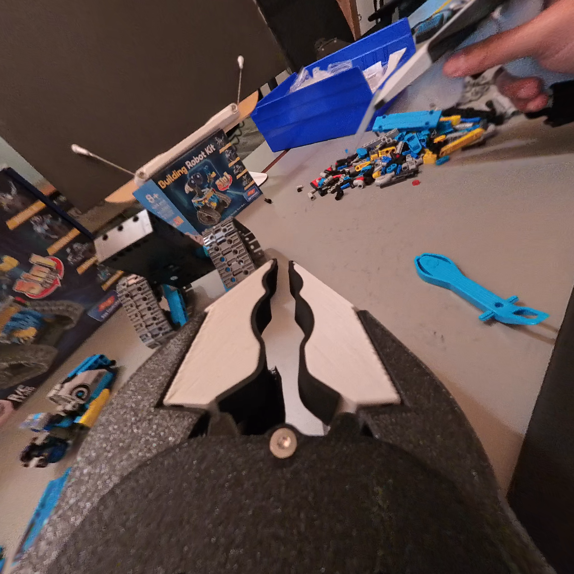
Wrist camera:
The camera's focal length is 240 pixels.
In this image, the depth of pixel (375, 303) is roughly 8.5 inches.
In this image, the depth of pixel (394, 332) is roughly 7.5 inches.
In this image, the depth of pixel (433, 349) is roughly 6.8 inches.
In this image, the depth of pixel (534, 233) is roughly 7.6 inches.
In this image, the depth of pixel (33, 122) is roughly 13.0 inches.
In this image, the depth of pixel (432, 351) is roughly 6.8 inches.
